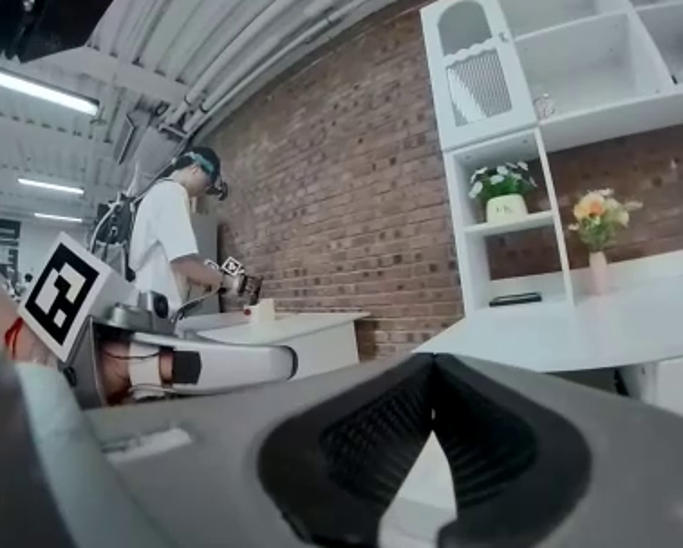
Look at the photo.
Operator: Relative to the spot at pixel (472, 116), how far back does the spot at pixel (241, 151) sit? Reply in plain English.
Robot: 1.588 m more distance.
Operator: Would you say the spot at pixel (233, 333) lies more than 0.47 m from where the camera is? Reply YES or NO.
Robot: YES
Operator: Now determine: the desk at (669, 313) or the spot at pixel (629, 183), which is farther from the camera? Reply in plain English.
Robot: The spot at pixel (629, 183) is deeper.
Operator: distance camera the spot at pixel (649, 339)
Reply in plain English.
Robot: Roughly 0.241 m from the viewpoint.
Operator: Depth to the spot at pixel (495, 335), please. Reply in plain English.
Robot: Roughly 0.496 m.
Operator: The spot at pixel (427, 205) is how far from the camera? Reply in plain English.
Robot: Maybe 1.110 m.
